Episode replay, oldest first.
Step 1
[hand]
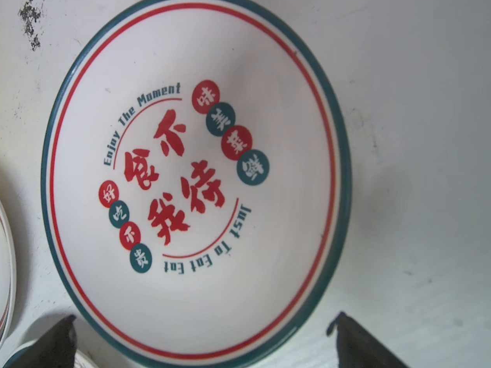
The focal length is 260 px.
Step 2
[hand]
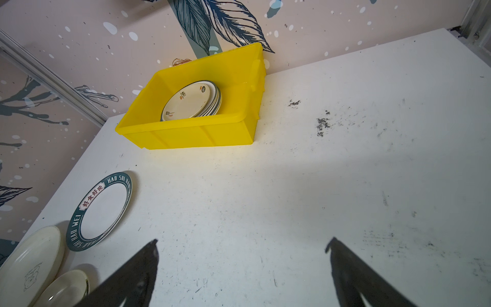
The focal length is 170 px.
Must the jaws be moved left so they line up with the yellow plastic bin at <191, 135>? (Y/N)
Y.
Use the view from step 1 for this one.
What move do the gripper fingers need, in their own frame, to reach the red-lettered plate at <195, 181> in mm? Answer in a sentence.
The displacement from the fingertips to the red-lettered plate at <195, 181> in the end-effector frame is 5 mm to the left, 14 mm up and 84 mm forward.
